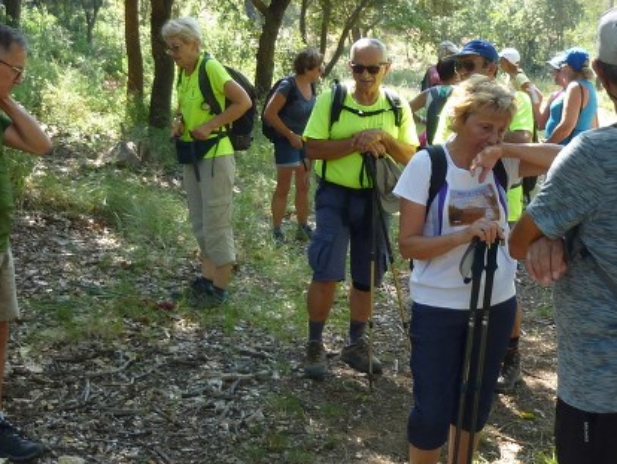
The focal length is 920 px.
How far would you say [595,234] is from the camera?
261 centimetres

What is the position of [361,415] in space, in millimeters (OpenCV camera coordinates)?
(325, 1103, 5612)

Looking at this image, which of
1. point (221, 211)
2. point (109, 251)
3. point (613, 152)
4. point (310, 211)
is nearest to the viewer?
point (613, 152)

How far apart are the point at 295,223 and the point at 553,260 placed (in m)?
7.77

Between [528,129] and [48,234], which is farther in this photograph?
[48,234]

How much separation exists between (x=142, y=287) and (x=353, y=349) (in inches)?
88.5

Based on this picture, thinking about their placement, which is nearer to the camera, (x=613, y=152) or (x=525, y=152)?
(x=613, y=152)

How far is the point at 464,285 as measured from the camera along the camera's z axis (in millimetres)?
3848

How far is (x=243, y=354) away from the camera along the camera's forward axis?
639 cm

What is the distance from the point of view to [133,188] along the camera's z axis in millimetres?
10647

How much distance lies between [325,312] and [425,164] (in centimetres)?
221

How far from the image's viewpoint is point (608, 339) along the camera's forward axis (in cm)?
261

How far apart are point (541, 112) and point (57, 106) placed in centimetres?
996

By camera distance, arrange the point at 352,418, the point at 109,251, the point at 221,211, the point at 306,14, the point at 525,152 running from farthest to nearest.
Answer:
1. the point at 306,14
2. the point at 109,251
3. the point at 221,211
4. the point at 352,418
5. the point at 525,152

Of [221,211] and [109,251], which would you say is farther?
[109,251]

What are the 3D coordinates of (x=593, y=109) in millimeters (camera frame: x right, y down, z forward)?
(2210, -947, 6964)

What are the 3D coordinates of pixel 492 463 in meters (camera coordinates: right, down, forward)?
(1.01, 1.25, 5.05)

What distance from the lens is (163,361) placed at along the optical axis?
6168 millimetres

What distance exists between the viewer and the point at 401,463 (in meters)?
5.05

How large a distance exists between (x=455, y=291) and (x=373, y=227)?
198cm

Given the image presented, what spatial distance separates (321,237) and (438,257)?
81.4 inches

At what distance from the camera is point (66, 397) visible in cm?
556

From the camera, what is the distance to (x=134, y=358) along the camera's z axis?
20.3 feet
